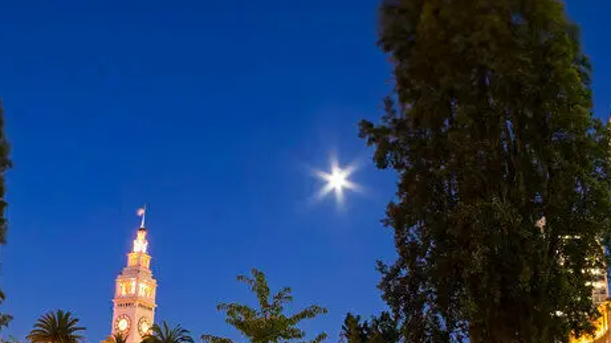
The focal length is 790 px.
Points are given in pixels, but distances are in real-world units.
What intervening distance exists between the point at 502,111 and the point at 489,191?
12.4 ft

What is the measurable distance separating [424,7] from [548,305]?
1500cm

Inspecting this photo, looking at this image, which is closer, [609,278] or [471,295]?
[471,295]

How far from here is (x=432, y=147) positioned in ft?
120

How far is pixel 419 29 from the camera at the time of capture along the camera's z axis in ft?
124

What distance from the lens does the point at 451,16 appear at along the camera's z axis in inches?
1456

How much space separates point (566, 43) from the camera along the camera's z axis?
35.5 metres

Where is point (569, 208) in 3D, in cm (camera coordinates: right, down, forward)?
(1143, 162, 3433)

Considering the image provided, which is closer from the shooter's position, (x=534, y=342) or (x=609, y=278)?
(x=534, y=342)

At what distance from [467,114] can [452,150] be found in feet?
5.53

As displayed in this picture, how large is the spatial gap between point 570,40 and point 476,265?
40.9ft

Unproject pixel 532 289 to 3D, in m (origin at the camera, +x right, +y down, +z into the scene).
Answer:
(9.55, 4.98, 33.24)

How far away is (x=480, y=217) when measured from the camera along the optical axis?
32.3m

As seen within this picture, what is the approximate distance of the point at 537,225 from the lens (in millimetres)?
36002

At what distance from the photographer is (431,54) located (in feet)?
124

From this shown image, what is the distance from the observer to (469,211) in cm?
3230

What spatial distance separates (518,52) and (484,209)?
7.94 metres

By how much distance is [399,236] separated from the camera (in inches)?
1468

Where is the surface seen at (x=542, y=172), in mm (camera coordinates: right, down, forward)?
(10480, 74, 35019)

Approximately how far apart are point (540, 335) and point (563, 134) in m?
9.01
